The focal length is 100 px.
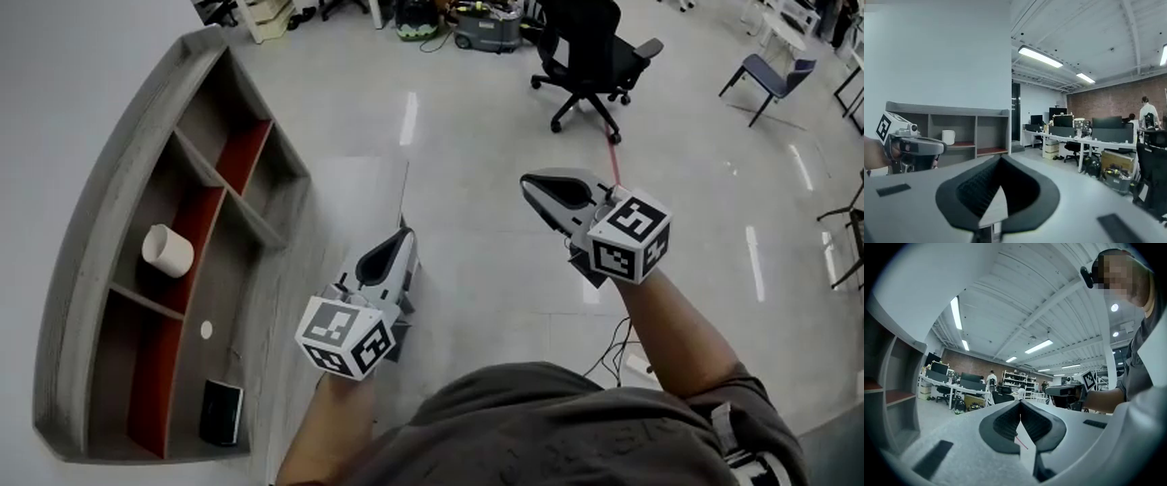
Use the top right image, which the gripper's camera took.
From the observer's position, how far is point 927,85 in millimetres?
564

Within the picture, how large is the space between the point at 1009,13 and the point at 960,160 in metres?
1.75

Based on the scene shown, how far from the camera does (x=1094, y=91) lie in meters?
4.01

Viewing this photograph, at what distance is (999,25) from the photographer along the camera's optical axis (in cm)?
84.5

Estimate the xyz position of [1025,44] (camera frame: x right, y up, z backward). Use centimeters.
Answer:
(27.5, 167.3, -188.9)

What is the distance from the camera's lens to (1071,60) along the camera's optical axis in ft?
8.36

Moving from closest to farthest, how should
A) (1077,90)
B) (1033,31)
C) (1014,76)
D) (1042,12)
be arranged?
(1042,12)
(1033,31)
(1014,76)
(1077,90)

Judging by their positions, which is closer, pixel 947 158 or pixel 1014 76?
pixel 947 158

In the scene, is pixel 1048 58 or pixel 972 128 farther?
pixel 1048 58

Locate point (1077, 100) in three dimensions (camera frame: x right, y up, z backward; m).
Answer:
(3.056, 0.918, -4.747)

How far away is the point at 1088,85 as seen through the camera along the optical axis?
163.33 inches

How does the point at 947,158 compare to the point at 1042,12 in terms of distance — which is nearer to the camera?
the point at 947,158

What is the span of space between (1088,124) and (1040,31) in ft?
7.31

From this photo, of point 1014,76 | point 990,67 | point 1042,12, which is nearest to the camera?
point 990,67

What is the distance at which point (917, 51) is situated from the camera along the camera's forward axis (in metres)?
0.47

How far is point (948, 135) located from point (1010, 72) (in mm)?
782

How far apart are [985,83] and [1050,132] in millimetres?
2552

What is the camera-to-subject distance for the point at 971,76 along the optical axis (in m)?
0.74

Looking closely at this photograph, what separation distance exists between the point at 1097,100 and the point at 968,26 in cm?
521.6

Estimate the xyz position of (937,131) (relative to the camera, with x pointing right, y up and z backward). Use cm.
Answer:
(-56.3, -8.9, -63.6)

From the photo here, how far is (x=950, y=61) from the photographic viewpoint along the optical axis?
63.8 cm

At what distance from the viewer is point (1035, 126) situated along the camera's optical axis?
11.637 feet

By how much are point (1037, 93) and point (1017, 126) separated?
169.5 cm
